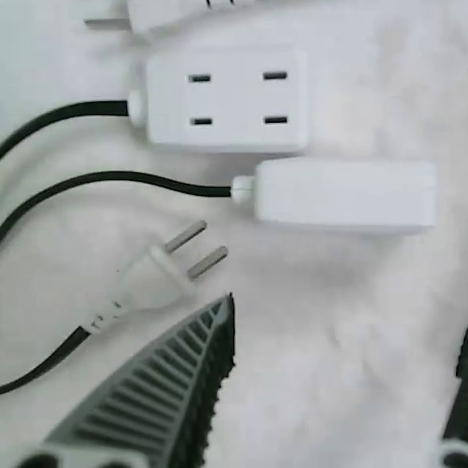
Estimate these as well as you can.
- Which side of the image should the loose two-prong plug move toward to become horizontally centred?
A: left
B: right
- B
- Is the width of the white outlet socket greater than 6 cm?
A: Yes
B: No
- B
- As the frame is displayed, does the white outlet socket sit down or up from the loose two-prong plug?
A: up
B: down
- A
